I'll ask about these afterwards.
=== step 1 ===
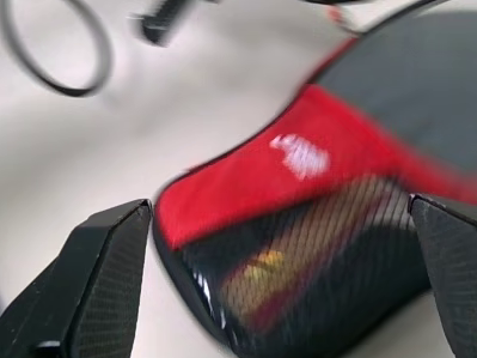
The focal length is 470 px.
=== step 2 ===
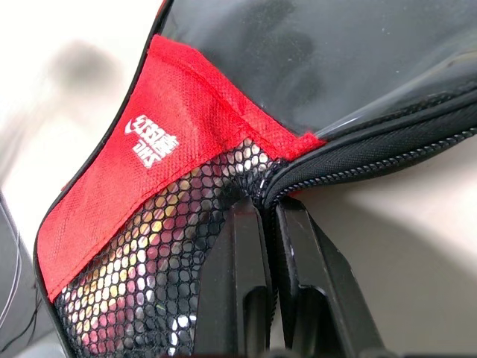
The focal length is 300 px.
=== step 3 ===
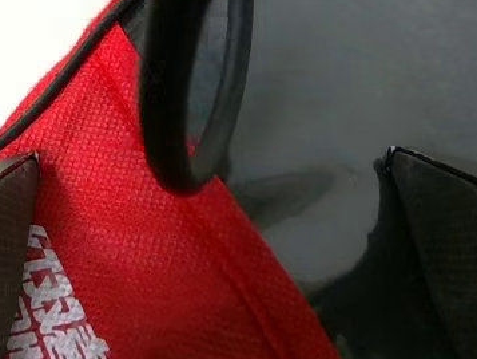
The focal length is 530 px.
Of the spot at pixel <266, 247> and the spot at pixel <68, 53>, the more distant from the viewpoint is the spot at pixel <68, 53>.
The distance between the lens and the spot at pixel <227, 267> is 3.7 in.
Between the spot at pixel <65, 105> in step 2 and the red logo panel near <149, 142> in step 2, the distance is 5.4 in.
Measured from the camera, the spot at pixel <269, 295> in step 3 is 3.6 in away.
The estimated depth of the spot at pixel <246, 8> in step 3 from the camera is 4.6 in.
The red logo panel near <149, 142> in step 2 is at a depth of 4.5 in.
